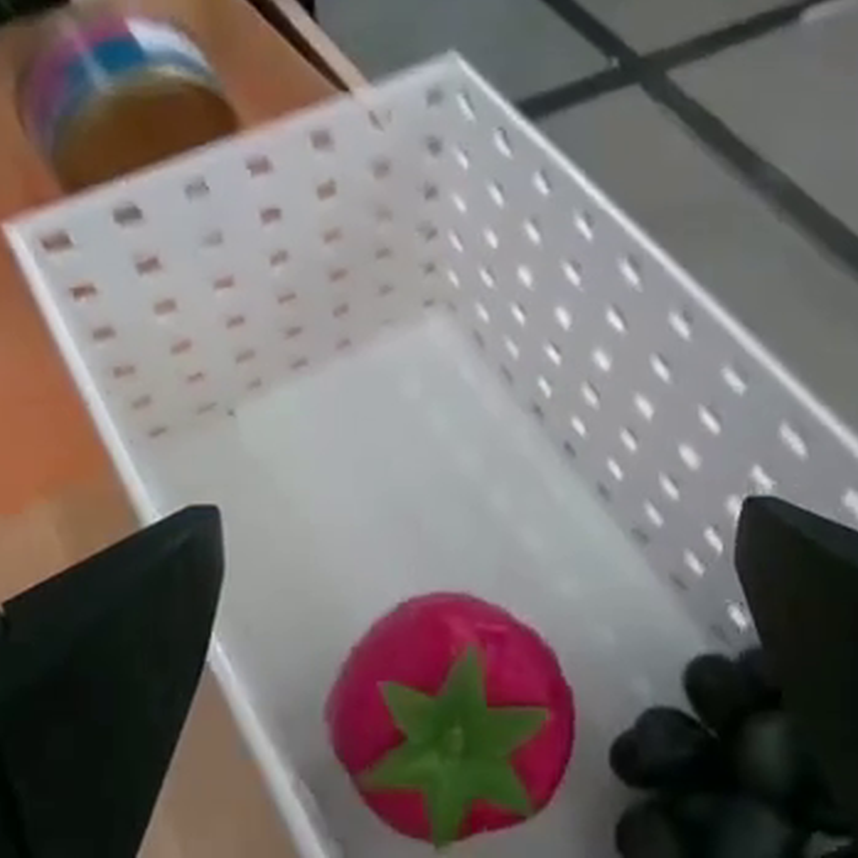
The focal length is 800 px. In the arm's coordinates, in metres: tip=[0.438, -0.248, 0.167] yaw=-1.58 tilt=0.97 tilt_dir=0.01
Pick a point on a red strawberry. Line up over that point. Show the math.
Red strawberry: at (453, 706)
Where the gripper would land: (479, 721)
Offset right in the picture ≈ -0.006 m
Offset up in the picture ≈ 0.003 m
Picture right, in the arm's axes = (cos(yaw), sin(yaw)) = (cos(-1.58), sin(-1.58)) = (-0.009, -1.000)
Picture up, in the arm's axes = (-sin(yaw), cos(yaw)) = (1.000, -0.009)
Move = offset right × picture right + offset up × picture up = -0.006 × (-0.009, -1.000) + 0.003 × (1.000, -0.009) = (0.003, 0.006) m
New position = tip + move = (0.438, -0.248) + (0.003, 0.006) = (0.441, -0.242) m
Length of the move = √(0.003² + 0.006²) = 0.007 m
Lined up already (within 0.02 m)? 0.007 < 0.02, so yes
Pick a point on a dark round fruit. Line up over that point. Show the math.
Dark round fruit: at (719, 689)
Where the gripper would land: (479, 721)
Offset right in the picture ≈ 0.064 m
Offset up in the picture ≈ 0.013 m
Picture right, in the arm's axes = (cos(yaw), sin(yaw)) = (cos(-1.58), sin(-1.58)) = (-0.009, -1.000)
Picture up, in the arm's axes = (-sin(yaw), cos(yaw)) = (1.000, -0.009)
Move = offset right × picture right + offset up × picture up = 0.064 × (-0.009, -1.000) + 0.013 × (1.000, -0.009) = (0.012, -0.064) m
New position = tip + move = (0.438, -0.248) + (0.012, -0.064) = (0.450, -0.312) m
Length of the move = √(0.012² + (-0.064)²) = 0.065 m
Lined up already (within 0.02 m)? 0.065 ≥ 0.02, so no
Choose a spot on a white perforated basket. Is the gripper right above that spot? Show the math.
White perforated basket: at (404, 357)
Where the gripper would land: (479, 721)
Offset right in the picture ≈ -0.024 m
Offset up in the picture ≈ 0.157 m
Picture right, in the arm's axes = (cos(yaw), sin(yaw)) = (cos(-1.58), sin(-1.58)) = (-0.009, -1.000)
Picture up, in the arm's axes = (-sin(yaw), cos(yaw)) = (1.000, -0.009)
Move = offset right × picture right + offset up × picture up = -0.024 × (-0.009, -1.000) + 0.157 × (1.000, -0.009) = (0.157, 0.023) m
New position = tip + move = (0.438, -0.248) + (0.157, 0.023) = (0.595, -0.225) m
Length of the move = √(0.157² + 0.023²) = 0.159 m
Lined up (within 0.02 m)? 0.159 ≥ 0.02, so no
